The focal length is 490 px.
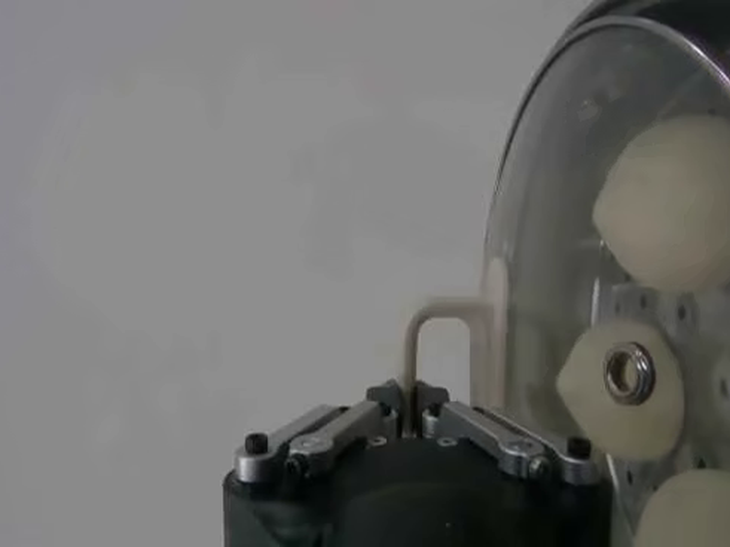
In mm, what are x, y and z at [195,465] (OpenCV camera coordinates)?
(-177, 201, 513)

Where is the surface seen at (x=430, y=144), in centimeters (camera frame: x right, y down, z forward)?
(7.7, -15.1, 57.4)

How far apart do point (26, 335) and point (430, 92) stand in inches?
20.89

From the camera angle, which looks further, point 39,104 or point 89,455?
point 39,104

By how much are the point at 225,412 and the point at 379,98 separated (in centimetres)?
39.5

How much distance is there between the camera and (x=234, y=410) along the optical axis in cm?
51.9

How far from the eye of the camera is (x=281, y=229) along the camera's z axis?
1.803 ft

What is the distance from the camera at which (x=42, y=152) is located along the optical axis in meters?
0.564

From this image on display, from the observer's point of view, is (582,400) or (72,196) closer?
(582,400)

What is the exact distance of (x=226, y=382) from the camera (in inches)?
20.59

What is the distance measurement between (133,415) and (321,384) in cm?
20.2

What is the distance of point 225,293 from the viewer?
0.537m

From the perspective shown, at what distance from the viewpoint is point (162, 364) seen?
526 mm

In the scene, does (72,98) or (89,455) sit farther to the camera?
(72,98)

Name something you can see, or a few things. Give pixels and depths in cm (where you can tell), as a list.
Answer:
- handle (442, 335): 53.9 cm
- lid (538, 225)

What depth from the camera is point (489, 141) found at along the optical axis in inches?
22.74

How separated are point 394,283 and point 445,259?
0.064 m

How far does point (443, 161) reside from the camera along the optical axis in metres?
0.571
